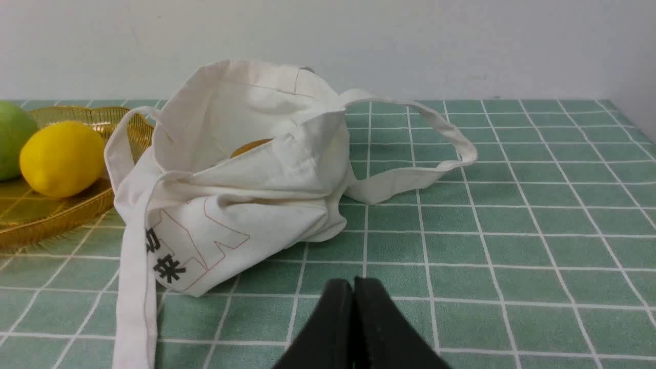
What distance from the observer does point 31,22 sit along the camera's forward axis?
0.591 metres

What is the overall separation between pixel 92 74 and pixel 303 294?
0.489 m

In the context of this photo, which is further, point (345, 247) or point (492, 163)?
point (492, 163)

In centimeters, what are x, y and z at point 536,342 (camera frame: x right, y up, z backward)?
(12.9, -9.5, -28.8)

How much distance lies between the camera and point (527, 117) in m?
0.555

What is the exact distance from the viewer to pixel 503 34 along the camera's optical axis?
0.559m

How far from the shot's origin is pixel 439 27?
1.839 ft

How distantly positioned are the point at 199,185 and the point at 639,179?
1.334 feet

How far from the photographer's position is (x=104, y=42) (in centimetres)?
60.1

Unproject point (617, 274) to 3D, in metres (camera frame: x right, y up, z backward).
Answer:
(0.210, -0.062, -0.338)

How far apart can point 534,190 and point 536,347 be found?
0.181 meters

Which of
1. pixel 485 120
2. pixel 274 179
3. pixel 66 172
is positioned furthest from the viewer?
pixel 485 120

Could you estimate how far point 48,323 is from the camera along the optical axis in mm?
302

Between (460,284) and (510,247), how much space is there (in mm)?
62

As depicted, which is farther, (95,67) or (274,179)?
(95,67)

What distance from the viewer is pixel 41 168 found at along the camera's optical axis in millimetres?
393

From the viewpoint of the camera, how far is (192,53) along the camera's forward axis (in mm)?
600

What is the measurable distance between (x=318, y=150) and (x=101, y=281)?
0.183m

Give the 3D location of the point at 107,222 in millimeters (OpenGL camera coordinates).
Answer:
(-186, -28, -393)

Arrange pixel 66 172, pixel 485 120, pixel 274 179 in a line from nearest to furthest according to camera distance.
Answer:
pixel 274 179
pixel 66 172
pixel 485 120

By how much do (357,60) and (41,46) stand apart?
0.415m

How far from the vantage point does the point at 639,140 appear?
0.511 meters
